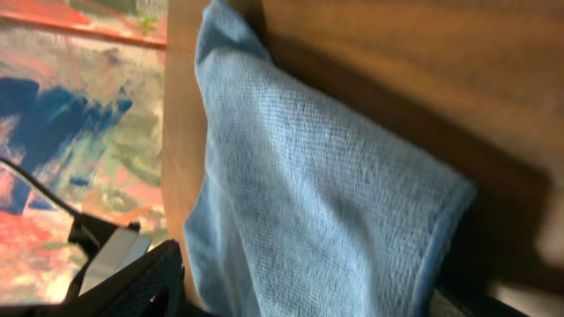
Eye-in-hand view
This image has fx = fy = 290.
The spot at column 307, row 273 lies at roughly 12 cm from the camera.
The z-distance from the camera to the spot at column 544, row 245 is 6 cm.
For the spot at column 82, row 94 versus the spot at column 389, row 298, closer to the camera is the spot at column 389, row 298.
Behind the spot at column 407, row 218, at a greater camera distance, sits the spot at column 277, row 92, by 4 cm.
The estimated distance from the spot at column 307, row 273 to the spot at column 407, row 218 is 6 cm.
The distance between the lens and the spot at column 462, row 305 is 6 cm.
The 3D distance between the spot at column 544, row 245 and the spot at column 82, row 94 comes to 120 cm.
The spot at column 277, row 92 lies at a distance from the spot at column 389, row 298 of about 9 cm.
